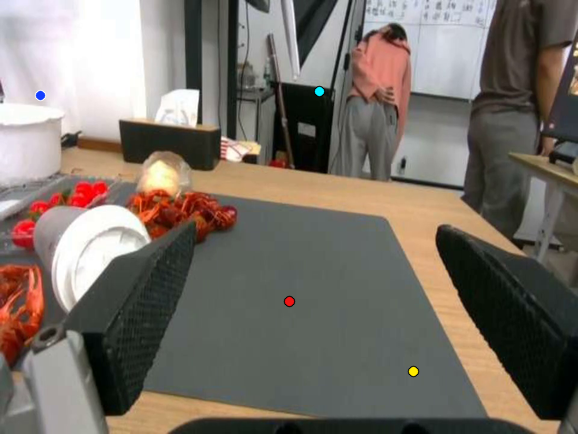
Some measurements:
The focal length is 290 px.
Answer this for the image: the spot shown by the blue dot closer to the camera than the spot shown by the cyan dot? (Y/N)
Y

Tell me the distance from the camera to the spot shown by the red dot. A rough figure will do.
33 cm

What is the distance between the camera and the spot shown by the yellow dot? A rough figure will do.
26 cm

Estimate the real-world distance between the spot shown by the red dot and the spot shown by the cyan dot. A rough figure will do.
247 cm

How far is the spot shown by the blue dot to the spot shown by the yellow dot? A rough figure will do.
102 cm

